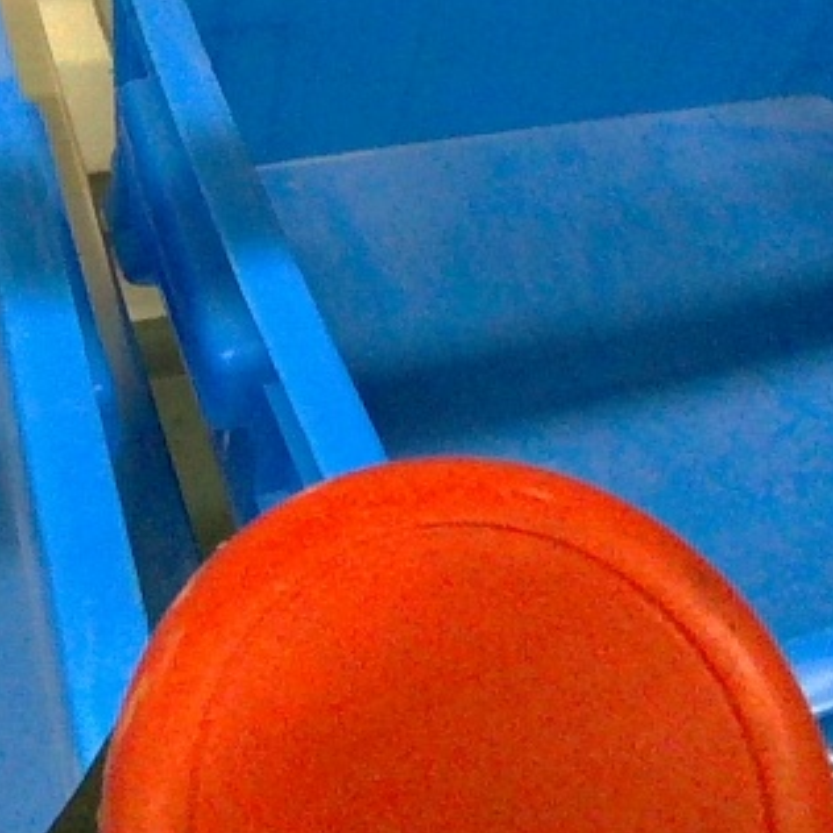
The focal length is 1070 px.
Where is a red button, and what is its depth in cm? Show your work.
Position in the image: (457, 707)
Endpoints: (127, 702), (805, 702)
Apparent size = 805 - 127 = 678 px
Actual size: about 4.2 cm
Distance = focal length * actual size / apparent size = 1070 * 4.2 / 678 = 6.6 cm
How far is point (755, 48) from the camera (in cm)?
53.7
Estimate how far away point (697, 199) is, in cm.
52.2
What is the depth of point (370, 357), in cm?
43.8
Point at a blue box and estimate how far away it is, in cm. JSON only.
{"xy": [668, 162], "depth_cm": 53.4}
